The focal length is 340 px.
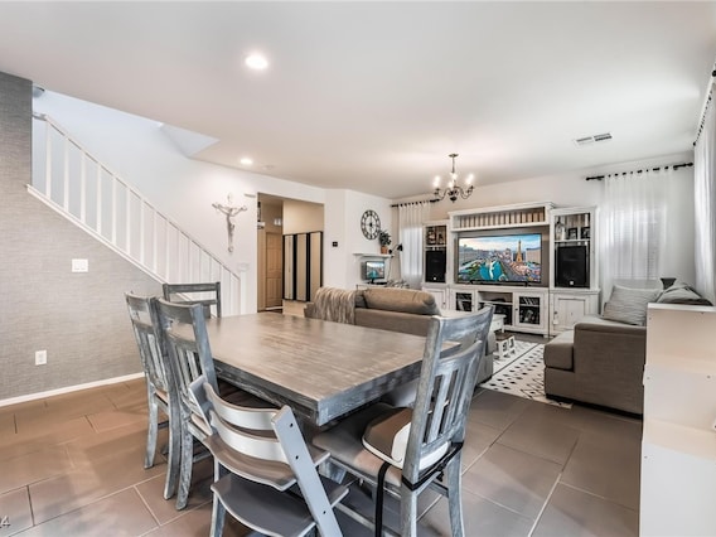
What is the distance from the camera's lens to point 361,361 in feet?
4.79

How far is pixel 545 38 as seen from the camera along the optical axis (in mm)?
2227

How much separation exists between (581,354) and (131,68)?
419cm

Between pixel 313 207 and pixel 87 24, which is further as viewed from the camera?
pixel 313 207

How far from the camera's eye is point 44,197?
2755mm

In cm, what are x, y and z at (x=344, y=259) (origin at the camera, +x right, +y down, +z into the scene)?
(-28, -18, 661)

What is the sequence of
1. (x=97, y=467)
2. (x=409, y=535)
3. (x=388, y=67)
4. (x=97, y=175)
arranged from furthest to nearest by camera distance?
(x=97, y=175) > (x=388, y=67) > (x=97, y=467) > (x=409, y=535)

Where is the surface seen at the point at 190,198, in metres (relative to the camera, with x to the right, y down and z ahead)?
(-2.41, -1.00, 4.76)

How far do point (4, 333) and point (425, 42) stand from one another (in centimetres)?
385

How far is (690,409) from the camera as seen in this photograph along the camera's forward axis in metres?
1.44

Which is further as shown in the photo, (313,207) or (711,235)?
(313,207)

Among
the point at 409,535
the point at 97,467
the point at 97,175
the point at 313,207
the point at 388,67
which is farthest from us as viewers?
the point at 313,207

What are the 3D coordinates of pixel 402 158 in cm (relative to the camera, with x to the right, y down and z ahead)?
(61, -153, 476)

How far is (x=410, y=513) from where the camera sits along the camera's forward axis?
111 centimetres

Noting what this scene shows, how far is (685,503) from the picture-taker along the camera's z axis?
4.18 feet

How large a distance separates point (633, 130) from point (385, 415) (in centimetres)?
432

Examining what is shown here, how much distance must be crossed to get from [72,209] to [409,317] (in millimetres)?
3929

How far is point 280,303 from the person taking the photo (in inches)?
342

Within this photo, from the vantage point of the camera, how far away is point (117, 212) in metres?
4.05

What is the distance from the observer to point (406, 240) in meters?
7.41

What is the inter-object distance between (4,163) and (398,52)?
3.19m

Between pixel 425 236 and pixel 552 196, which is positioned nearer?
pixel 552 196

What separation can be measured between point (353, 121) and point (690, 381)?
3.17 metres
